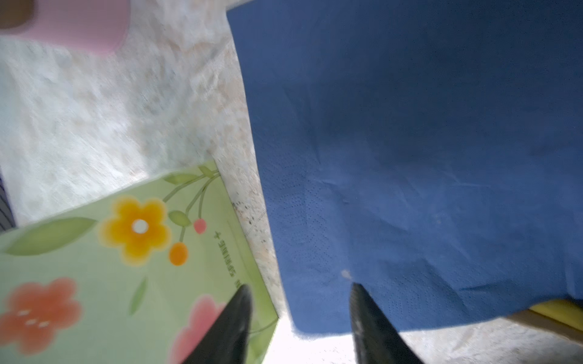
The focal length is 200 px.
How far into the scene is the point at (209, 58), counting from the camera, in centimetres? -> 19.5cm
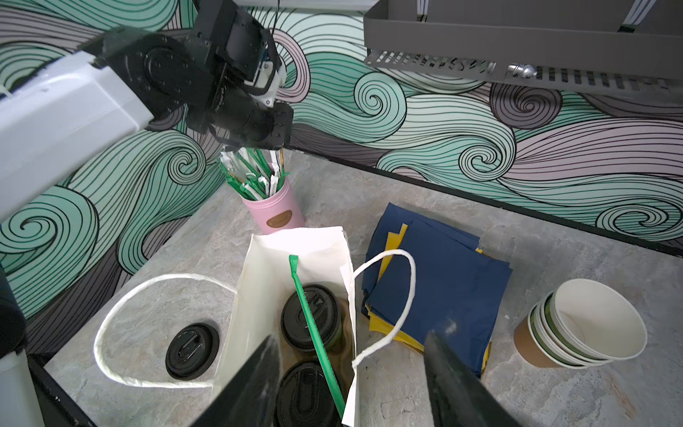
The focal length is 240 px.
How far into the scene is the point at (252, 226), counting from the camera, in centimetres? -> 63.6cm
